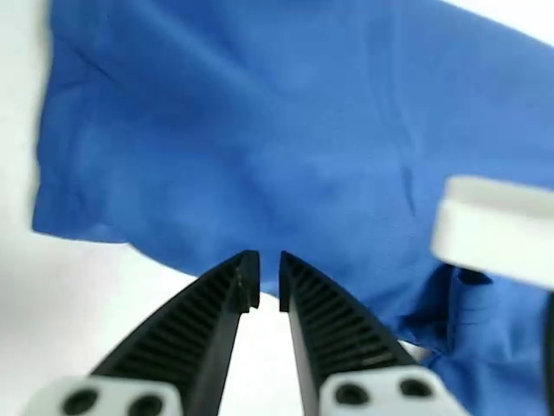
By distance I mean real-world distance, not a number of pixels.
1. I'd like to know the distance between pixel [237, 371] and pixel [363, 250]. No need to be exact.
About 9 cm.
2. What's the spatial distance between pixel [126, 151] and pixel [45, 149]? No need to be exact.
About 3 cm.
3. What depth does the camera see pixel [47, 108] at? No need to be exact.
About 16 cm.
4. camera distance: pixel [545, 179] less than pixel [237, 371]? True or false?
True.
5. distance pixel [545, 179] and pixel [47, 108]
No need to be exact.
About 22 cm.
